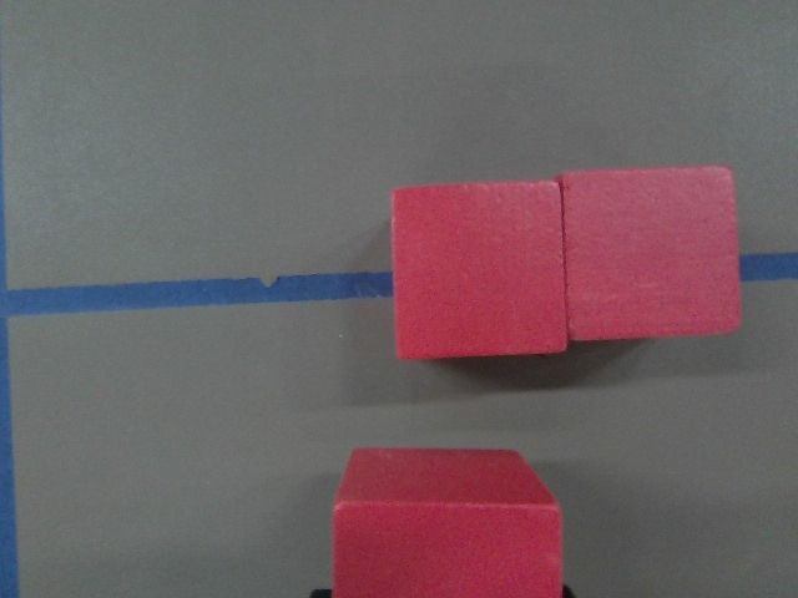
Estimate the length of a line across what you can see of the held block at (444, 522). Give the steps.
True size ≈ 5.4 cm
Opposite edges: (332, 522), (562, 522)
Apparent size = 562 - 332 = 230 px
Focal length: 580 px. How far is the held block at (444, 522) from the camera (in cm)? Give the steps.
Depth = focal length · true size / apparent size = 580 · 5.4 / 230 = 13.6 cm
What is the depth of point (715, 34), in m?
0.220
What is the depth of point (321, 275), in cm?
21.9
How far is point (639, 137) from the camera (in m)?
0.220
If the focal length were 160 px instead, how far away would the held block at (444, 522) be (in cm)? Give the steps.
Depth = focal length · true size / apparent size = 160 · 5.4 / 230 = 3.8 cm
